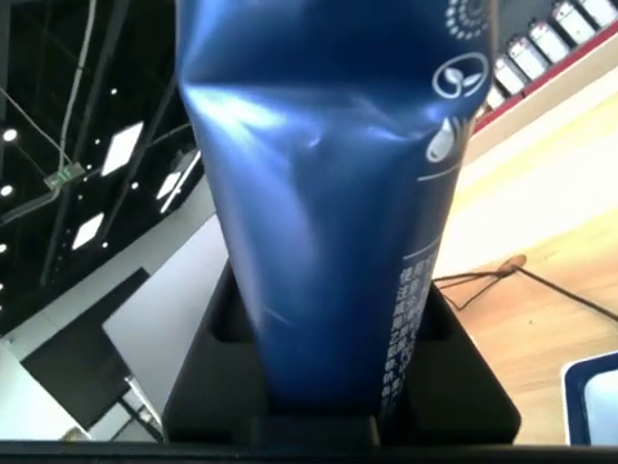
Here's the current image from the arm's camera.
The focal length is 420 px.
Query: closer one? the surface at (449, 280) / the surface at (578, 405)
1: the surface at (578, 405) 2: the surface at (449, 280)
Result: 1
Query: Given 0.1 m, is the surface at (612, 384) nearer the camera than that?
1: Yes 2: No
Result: 2
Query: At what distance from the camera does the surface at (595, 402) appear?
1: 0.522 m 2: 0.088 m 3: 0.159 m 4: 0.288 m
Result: 4
